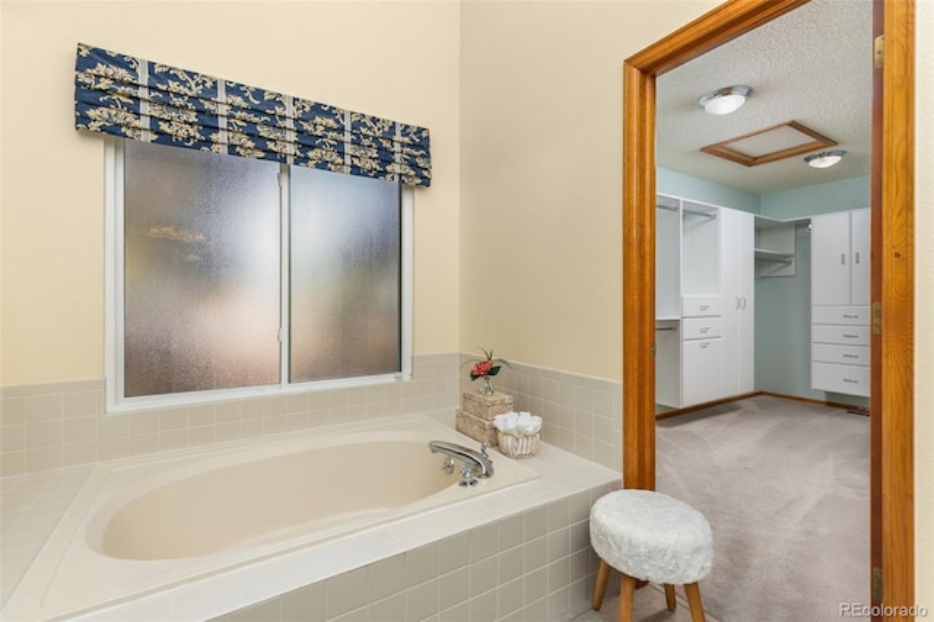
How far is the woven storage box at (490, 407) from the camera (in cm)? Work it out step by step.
Edge pixels: (461, 404), (513, 407)
True span ≈ 25.8 cm
Apparent span = sqrt((513 - 461)^2 + (407 - 404)^2) = 52 px
Focal length ≈ 440 px
Depth = focal length * true span / apparent span = 440 * 25.8 / 52 = 218.3 cm
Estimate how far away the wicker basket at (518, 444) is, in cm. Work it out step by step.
Edge pixels: (497, 444), (539, 446)
True span ≈ 18.1 cm
Apparent span = sqrt((539 - 497)^2 + (446 - 444)^2) = 42 px
Depth = focal length * true span / apparent span = 440 * 18.1 / 42 = 189.6 cm
